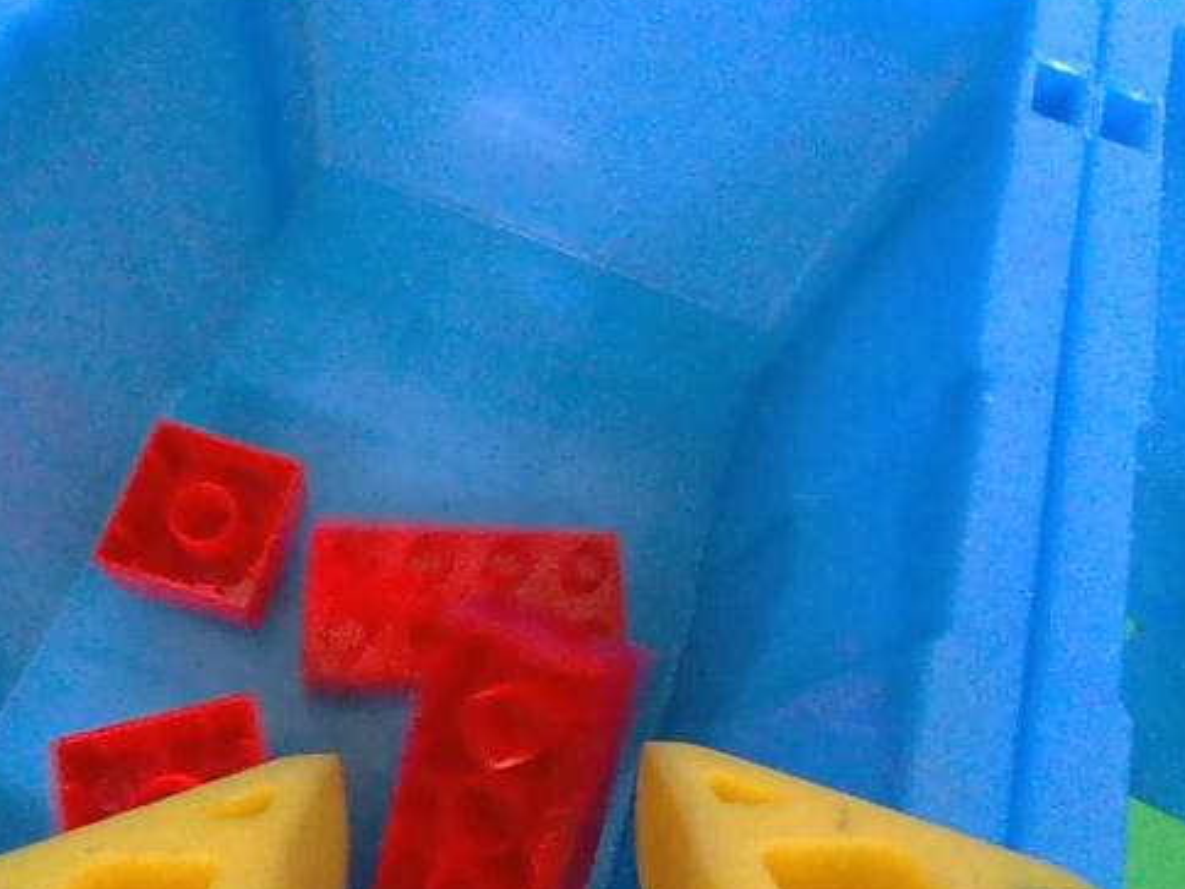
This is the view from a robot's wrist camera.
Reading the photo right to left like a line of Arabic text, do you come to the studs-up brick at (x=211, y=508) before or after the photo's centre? after
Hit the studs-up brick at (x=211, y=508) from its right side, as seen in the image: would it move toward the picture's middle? no
